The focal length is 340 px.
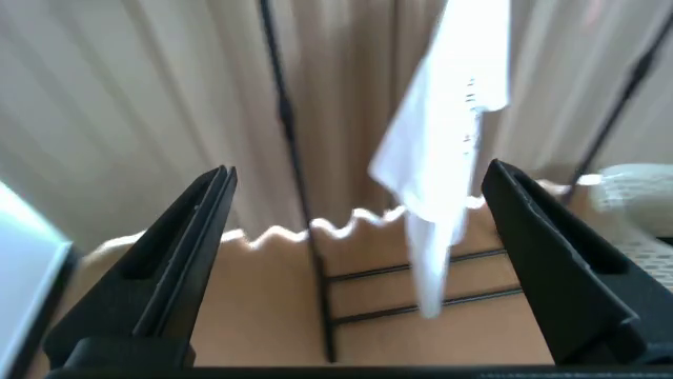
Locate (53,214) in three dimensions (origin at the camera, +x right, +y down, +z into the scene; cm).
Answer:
(-107.8, 9.6, 131.5)

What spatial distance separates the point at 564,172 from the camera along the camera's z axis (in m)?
1.468

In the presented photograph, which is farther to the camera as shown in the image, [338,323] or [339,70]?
[338,323]

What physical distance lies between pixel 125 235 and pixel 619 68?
194.9 cm

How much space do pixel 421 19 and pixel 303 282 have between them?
1.011 m

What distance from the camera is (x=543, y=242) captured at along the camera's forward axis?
157 millimetres

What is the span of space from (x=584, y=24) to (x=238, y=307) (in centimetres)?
149.5

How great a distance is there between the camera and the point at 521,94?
1.180 meters

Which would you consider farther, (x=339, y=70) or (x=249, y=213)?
(x=249, y=213)

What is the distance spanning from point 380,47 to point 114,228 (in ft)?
4.155

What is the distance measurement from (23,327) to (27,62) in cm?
93.1

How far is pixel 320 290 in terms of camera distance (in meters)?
1.315

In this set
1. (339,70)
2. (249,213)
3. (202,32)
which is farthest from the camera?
(249,213)

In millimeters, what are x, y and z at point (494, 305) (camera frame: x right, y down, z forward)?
(578, 415, 1214)

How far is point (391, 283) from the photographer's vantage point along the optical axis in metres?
1.312

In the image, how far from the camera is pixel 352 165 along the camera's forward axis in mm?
1288

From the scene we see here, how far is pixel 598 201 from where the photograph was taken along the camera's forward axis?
3.576 ft

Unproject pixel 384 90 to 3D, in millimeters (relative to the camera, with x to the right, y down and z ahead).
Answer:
(161, -308, 1065)

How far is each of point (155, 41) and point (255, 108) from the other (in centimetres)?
31.4

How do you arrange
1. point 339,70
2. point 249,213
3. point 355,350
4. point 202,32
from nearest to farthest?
point 202,32 → point 339,70 → point 355,350 → point 249,213

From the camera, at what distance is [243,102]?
1.049 meters

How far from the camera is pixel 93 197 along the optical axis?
4.199 feet

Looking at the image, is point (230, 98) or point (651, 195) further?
point (651, 195)
